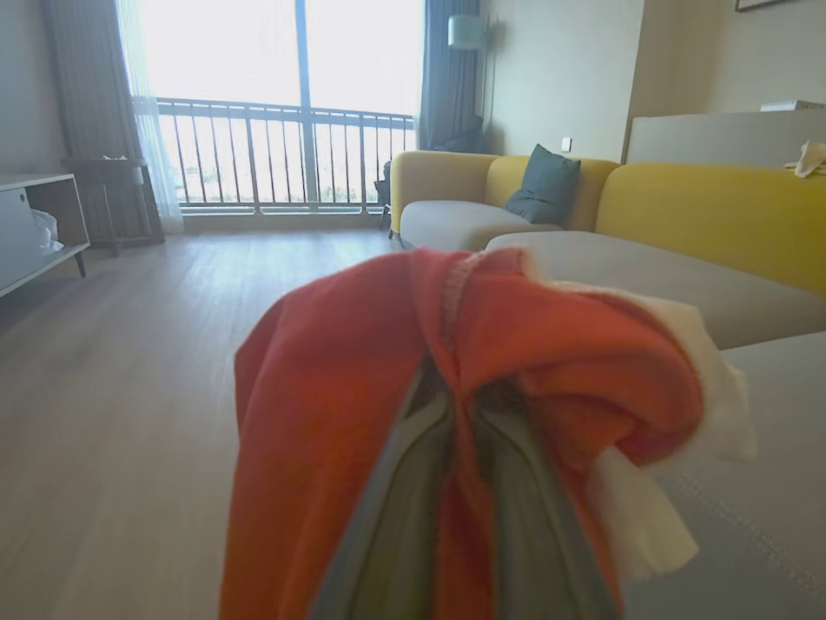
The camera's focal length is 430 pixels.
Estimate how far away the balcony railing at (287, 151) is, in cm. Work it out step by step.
True size ≈ 78.7 cm
Edge pixels: (287, 106), (287, 212)
Apparent size = 212 − 106 = 106 px
Distance from the camera = focal length × true size ÷ apparent size = 430 × 78.7 ÷ 106 = 319.3 cm
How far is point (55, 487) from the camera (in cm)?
80.8
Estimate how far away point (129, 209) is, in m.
2.509
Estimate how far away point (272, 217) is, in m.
3.248
